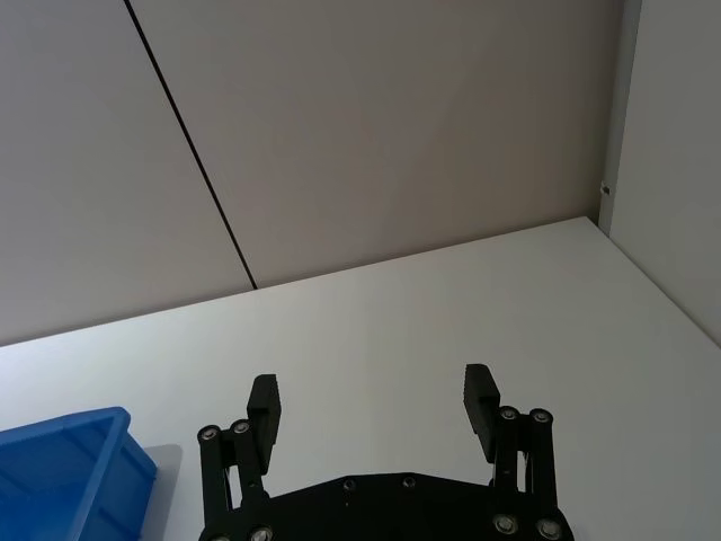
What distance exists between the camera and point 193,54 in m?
0.41

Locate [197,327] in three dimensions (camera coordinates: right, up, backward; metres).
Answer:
(-0.191, -0.067, -0.527)

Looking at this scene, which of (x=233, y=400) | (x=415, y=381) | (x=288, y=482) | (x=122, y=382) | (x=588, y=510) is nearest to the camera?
(x=588, y=510)

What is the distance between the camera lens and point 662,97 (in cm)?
36.5

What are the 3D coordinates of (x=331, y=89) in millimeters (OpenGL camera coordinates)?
(-26, 178, -434)

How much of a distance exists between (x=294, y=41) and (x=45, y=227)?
354mm

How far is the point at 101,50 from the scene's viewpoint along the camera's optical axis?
401 mm

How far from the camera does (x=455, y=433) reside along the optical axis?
352 millimetres

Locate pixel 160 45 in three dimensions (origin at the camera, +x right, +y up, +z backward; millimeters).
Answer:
(-180, 206, -402)

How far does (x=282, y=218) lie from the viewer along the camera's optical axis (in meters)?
0.52

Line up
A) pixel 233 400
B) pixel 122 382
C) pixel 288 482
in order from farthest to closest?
pixel 122 382
pixel 233 400
pixel 288 482

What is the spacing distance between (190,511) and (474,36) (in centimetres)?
47.9

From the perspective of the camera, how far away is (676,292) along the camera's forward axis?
404mm

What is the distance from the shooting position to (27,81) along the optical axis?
16.26 inches

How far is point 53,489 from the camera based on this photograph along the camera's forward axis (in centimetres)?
38.2

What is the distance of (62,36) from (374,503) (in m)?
0.47

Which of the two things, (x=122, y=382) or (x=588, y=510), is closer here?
(x=588, y=510)

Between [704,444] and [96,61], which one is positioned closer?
[704,444]

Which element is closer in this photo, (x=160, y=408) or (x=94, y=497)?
(x=94, y=497)

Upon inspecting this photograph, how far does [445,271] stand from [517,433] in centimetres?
38.0

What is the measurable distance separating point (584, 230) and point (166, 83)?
47.6 centimetres

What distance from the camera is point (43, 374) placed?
0.52 meters

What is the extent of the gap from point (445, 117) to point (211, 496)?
0.42 metres
